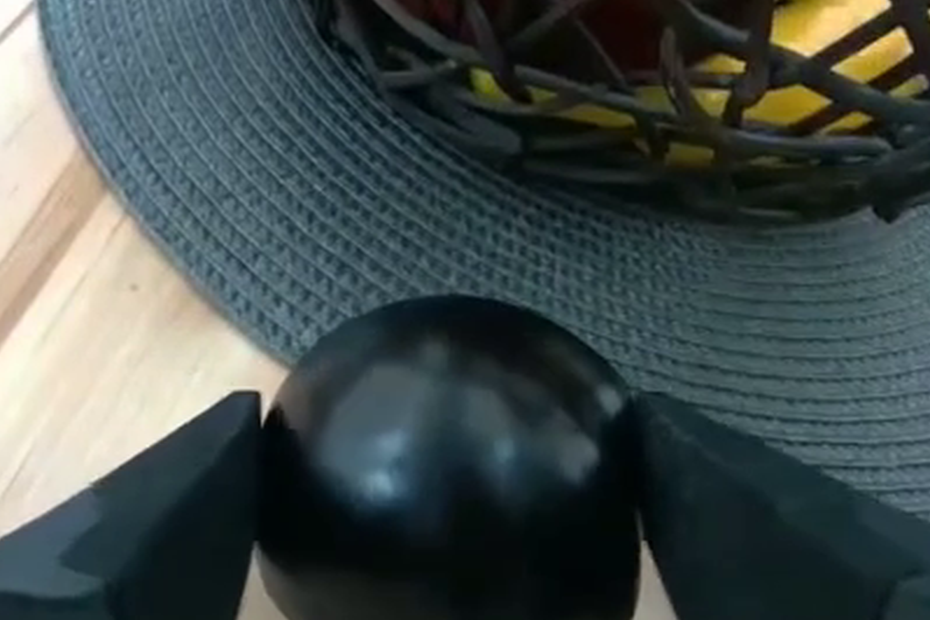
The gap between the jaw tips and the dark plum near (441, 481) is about 2 cm.
